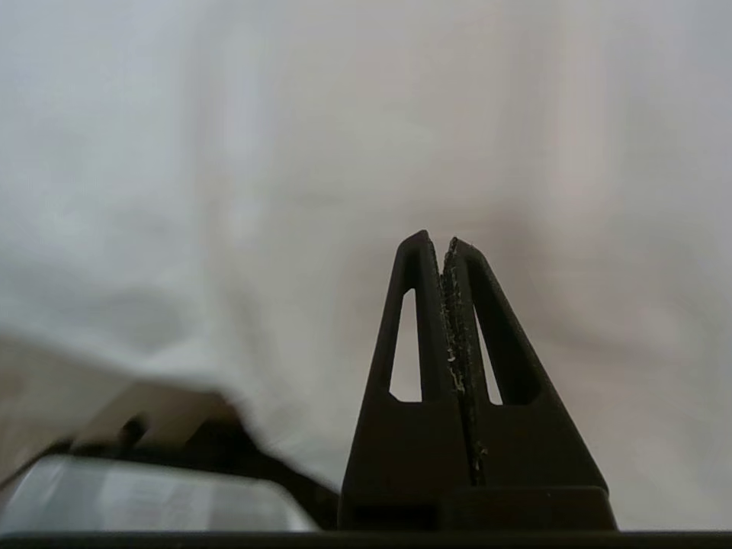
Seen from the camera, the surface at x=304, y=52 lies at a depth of 5.9 inches.
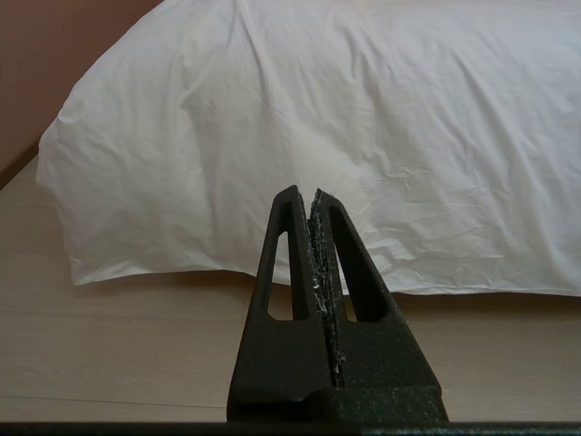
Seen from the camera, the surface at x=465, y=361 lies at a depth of 32.0 inches.
